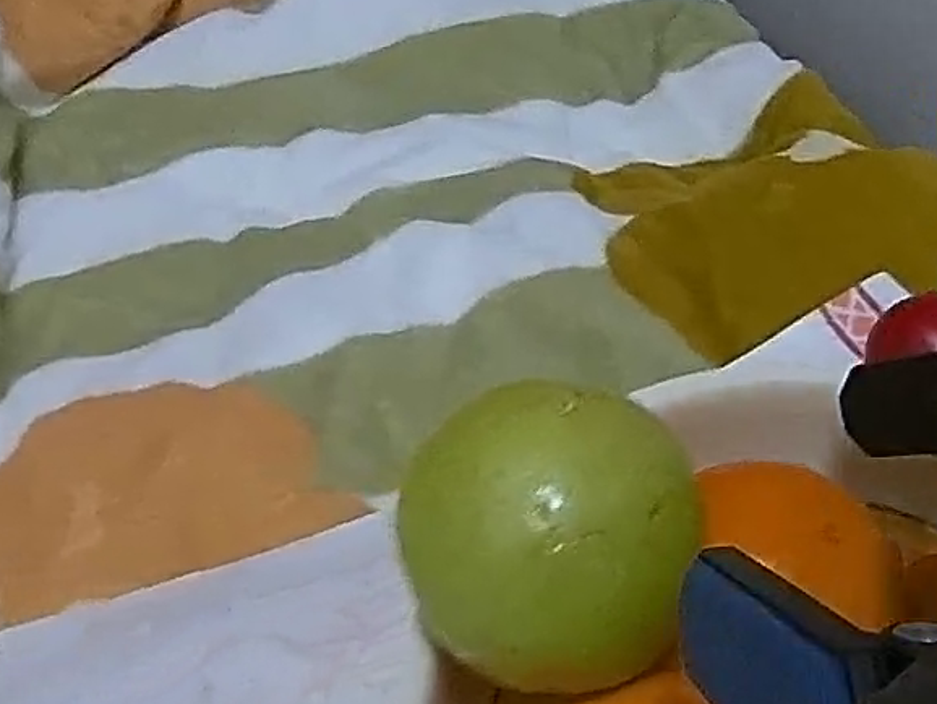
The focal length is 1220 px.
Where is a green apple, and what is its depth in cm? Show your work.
Position in the image: (550, 508)
Opposite edges: (507, 688), (582, 389)
Size in pixels = √((582 − 507)² + (688 − 389)²) = 308 px
Actual size ≈ 5.3 cm
Distance = focal length × actual size ÷ size in pixels = 1220 × 5.3 ÷ 308 = 21.0 cm
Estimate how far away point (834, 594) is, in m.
0.212
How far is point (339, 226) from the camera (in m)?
0.602
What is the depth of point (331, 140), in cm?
67.2
